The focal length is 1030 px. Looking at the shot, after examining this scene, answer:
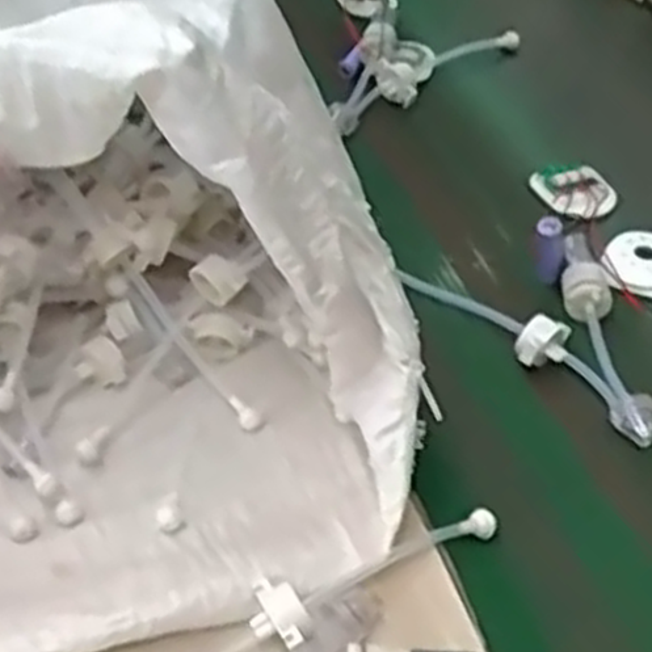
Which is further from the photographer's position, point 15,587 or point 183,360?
point 183,360

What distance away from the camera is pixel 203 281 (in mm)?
603

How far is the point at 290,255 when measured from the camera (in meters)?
0.461

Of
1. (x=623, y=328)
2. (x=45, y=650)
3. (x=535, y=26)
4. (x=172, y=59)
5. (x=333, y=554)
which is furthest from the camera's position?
(x=535, y=26)

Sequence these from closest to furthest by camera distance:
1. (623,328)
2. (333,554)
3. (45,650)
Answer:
(45,650), (333,554), (623,328)

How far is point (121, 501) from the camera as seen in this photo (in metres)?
0.533

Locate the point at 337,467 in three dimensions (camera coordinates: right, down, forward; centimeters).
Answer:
(0.6, 7.6, 55.1)

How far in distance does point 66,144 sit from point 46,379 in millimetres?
183

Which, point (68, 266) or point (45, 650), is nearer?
point (45, 650)

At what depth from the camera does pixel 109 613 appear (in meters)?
0.468

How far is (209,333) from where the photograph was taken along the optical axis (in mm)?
610

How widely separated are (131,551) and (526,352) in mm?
258

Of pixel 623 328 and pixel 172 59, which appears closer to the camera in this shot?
pixel 172 59

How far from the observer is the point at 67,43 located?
0.420 metres

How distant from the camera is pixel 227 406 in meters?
0.583

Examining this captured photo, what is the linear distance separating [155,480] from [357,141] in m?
0.375

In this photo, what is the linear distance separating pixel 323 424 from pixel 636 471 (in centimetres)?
18.2

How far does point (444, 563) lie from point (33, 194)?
30.8 centimetres

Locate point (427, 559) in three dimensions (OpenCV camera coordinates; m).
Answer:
(0.049, 0.113, 0.499)

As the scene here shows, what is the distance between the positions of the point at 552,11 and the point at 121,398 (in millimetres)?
609

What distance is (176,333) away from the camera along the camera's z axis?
1.894 ft

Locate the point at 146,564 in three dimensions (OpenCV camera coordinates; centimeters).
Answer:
(-9.0, 12.0, 51.0)

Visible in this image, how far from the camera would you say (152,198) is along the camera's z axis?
60.9cm
